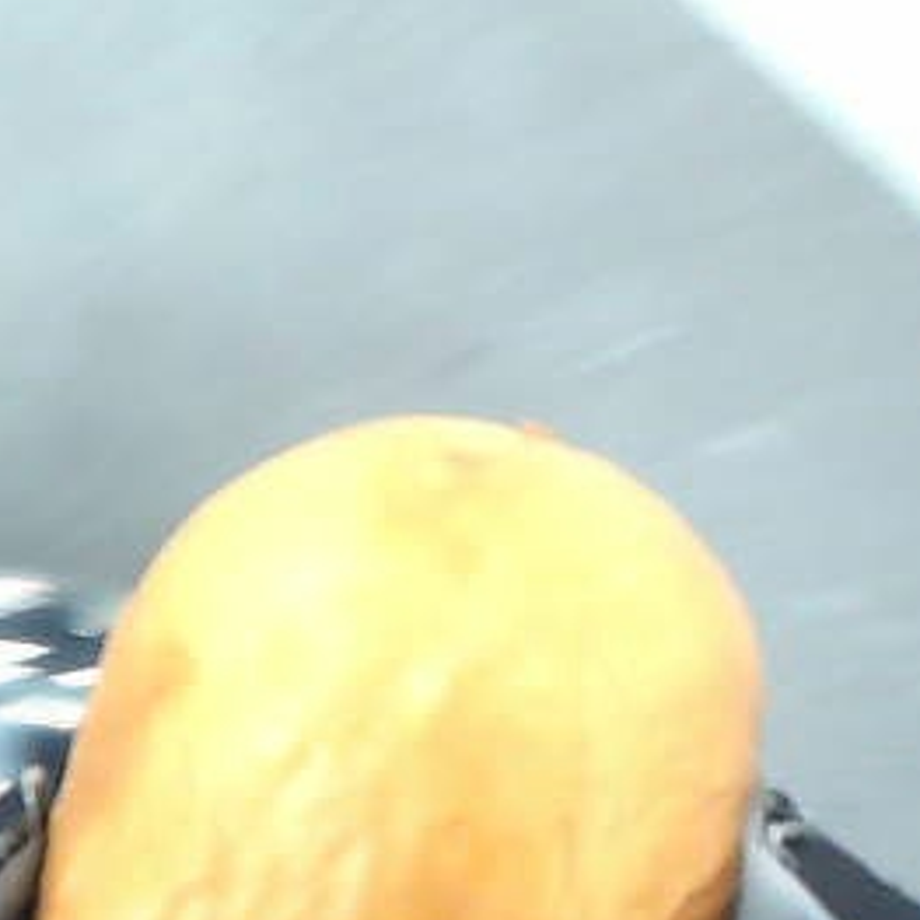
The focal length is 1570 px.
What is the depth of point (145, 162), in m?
0.686
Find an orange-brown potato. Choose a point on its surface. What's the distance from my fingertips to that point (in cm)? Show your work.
Where the fingertips would meet: pixel (383, 817), depth: about 13.4 cm
Orange-brown potato: pixel (383, 904), depth: about 10.6 cm
Ahead = object depth - fingertip depth = 10.6 - 13.4 = -2.8 cm
Right of the fingertips: about 0.0 cm
Down from the fingertips: about 0.0 cm
Total distance = sqrt(ahead^2 + right^2 + down^2) = sqrt((-2.8)^2 + 0.0^2 + 0.0^2) = 2.8 cm
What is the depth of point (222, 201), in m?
0.682
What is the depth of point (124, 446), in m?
0.596
